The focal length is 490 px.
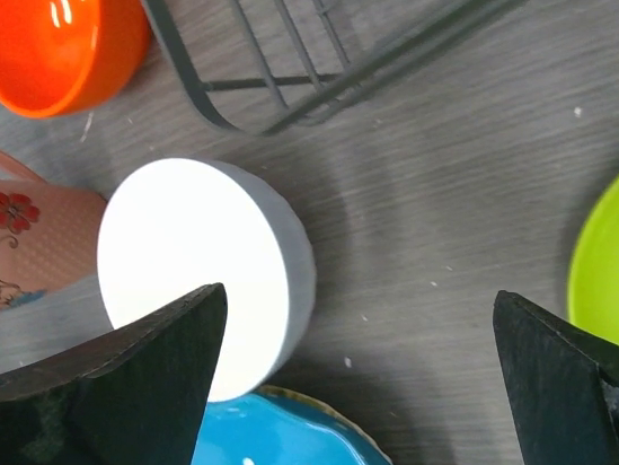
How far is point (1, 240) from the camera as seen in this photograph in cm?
27.5

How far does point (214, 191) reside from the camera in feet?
0.733

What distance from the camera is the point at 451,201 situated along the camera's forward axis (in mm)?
232

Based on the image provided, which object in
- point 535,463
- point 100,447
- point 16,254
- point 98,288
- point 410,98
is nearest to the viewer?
point 100,447

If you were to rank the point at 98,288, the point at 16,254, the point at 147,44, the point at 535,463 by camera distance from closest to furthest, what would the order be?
1. the point at 535,463
2. the point at 16,254
3. the point at 147,44
4. the point at 98,288

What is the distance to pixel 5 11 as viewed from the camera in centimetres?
30.9

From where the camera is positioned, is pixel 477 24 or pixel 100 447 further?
pixel 477 24

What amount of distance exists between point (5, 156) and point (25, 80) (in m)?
0.062

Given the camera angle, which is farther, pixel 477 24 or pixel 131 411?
pixel 477 24

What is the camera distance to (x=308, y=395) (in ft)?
0.954

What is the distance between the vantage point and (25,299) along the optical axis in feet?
0.993

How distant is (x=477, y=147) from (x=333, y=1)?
0.346ft

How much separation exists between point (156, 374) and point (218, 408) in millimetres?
178

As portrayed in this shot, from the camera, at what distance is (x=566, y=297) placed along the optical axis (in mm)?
209

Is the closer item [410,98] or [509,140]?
[509,140]

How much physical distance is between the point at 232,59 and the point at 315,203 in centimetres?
9.6

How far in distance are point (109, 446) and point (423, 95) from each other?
199 millimetres

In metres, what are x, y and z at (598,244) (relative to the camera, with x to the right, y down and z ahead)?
(0.119, 0.005, 0.188)

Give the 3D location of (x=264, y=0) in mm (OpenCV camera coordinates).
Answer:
(-23, -125, 271)

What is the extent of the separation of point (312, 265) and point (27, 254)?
16.5 cm

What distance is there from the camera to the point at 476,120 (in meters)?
0.221

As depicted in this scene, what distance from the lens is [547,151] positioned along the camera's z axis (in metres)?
0.207

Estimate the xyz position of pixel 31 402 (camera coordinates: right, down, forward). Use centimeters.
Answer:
(-3.7, 2.3, 7.0)
